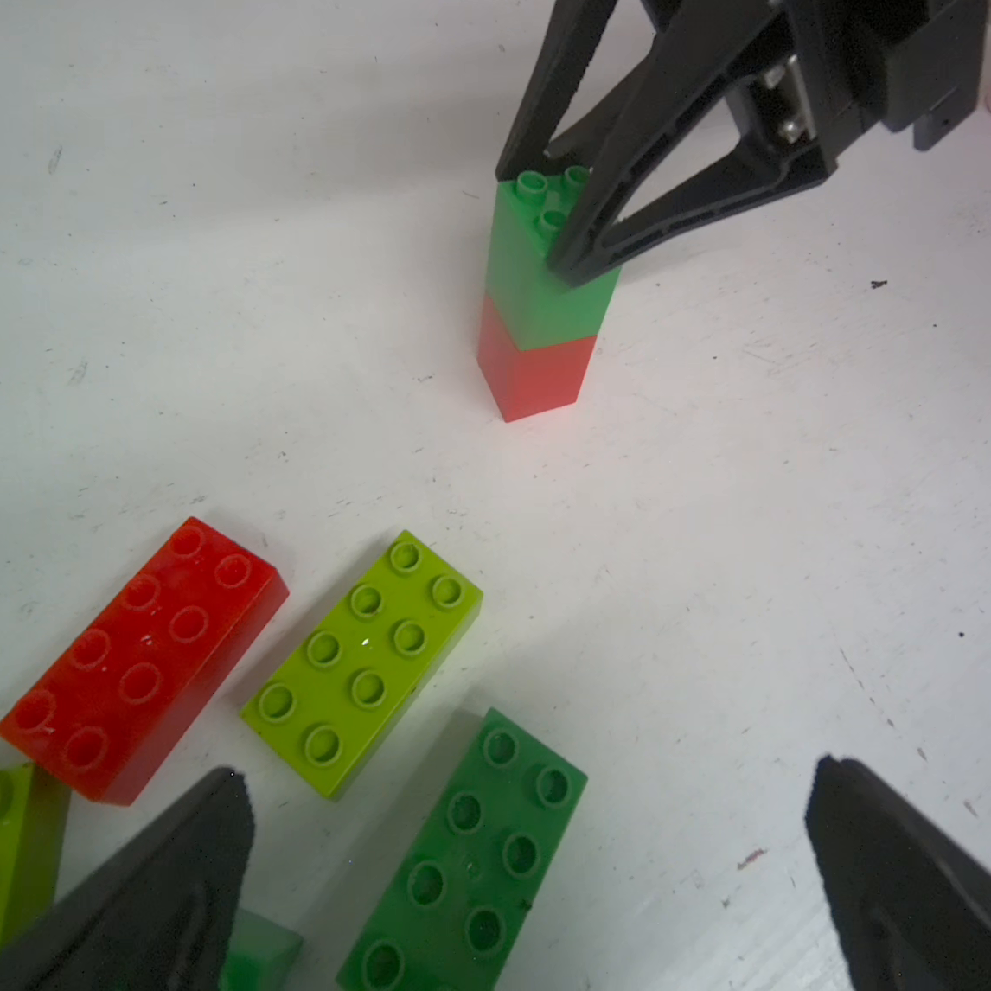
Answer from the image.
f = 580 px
[request] what in-plane offset gets the end effector aligned with the red brick at (536, 374) in the wrist cam view
Reply in plain English.
[reply] You point straight at the red brick at (536, 374) after moving 0.1 cm left and 1.9 cm up.
[request] In the end effector's frame, what is the left/right and up/down move toward the green brick at (518, 250)? Reply in plain English.
[reply] Lining up the fingers on the green brick at (518, 250) means moving them 0.6 cm left and 6.2 cm up.
[request] Along the tool's pointing axis, how far past the tip is the green brick at (518, 250)? Reply in plain English.
[reply] Along the gripper's pointing direction, the green brick at (518, 250) lies ahead of the fingertips by 12.3 cm.
